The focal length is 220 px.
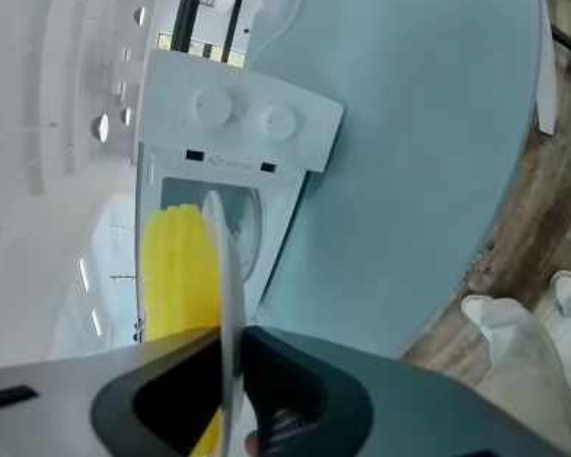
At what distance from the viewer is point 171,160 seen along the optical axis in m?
0.233

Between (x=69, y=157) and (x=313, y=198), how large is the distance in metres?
5.534

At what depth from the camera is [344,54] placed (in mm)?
279

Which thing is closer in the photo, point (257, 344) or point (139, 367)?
point (139, 367)

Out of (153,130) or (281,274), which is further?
(281,274)

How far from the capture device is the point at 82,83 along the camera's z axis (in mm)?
2819

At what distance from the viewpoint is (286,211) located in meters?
0.353

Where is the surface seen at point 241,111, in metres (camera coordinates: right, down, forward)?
(-0.043, -0.125, 0.213)

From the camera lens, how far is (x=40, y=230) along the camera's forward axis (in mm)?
2265

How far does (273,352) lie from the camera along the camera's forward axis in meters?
0.082

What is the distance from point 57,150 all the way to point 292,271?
525.8cm

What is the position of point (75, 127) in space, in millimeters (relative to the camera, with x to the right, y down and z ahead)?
(-4321, -2183, 3064)

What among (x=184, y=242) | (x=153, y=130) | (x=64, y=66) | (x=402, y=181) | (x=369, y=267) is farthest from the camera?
(x=64, y=66)

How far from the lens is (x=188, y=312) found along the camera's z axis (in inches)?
3.78

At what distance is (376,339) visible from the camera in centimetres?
23.5

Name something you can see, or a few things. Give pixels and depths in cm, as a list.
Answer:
- plate (226, 332): 9.2 cm
- corn (176, 267): 9.9 cm

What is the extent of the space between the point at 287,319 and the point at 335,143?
30.0 centimetres

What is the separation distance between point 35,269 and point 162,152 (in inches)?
149.26
